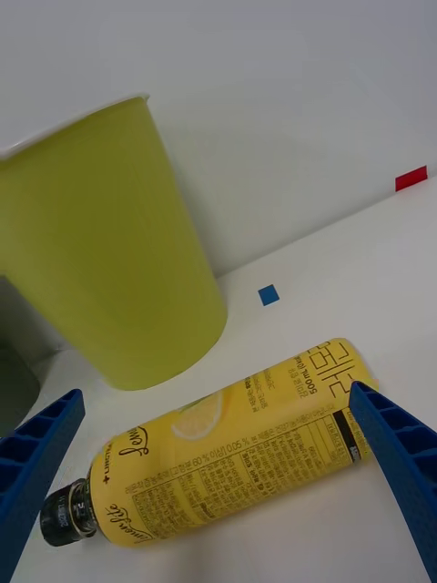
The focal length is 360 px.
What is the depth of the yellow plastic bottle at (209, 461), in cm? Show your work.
Real size ≈ 6.0 cm
Edges: (185, 406), (232, 513)
Apparent size = √((232 - 185)² + (513 - 406)²) = 117 px
Depth = focal length × real size / apparent size = 360 × 6.0 / 117 = 18.5 cm
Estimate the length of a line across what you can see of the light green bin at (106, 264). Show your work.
Real size ≈ 16.5 cm
Edges: (17, 289), (191, 223)
Apparent size = √((191 - 17)² + (289 - 223)²) = 186 px
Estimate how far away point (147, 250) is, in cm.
29.8
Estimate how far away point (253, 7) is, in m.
0.365
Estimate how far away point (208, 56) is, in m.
0.378
